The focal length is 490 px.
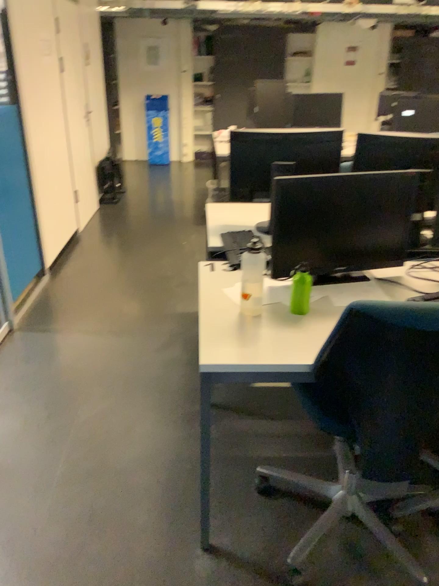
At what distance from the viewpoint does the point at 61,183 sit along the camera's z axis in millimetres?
4184

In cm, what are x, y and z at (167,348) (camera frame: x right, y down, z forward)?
(-30, 36, 283)

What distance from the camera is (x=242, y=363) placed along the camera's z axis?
1.34 metres

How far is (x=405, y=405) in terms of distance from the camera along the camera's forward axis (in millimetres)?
1207

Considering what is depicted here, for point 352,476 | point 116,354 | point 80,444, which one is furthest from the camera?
point 116,354

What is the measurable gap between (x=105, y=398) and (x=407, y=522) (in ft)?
4.66

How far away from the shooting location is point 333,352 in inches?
47.6

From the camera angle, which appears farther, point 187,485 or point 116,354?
point 116,354

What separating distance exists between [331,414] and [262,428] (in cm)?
72

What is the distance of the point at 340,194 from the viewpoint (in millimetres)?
1775

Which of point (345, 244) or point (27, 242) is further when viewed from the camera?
point (27, 242)

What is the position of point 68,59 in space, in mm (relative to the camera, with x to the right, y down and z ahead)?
(-1385, -2094, 4488)

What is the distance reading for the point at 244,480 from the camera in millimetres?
1898

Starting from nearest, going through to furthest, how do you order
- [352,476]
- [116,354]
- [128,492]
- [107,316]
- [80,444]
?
[352,476] < [128,492] < [80,444] < [116,354] < [107,316]

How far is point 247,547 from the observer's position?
1.63m

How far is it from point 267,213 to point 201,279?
0.73 metres

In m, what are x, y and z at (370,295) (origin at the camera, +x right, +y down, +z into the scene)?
(0.57, 0.03, 1.84)

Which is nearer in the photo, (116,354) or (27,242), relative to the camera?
(116,354)

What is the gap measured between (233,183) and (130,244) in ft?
7.32

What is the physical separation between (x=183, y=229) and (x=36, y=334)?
90.5 inches

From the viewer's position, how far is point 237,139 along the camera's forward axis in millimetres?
2377

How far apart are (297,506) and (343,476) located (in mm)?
358

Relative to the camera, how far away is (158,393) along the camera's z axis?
2.42m
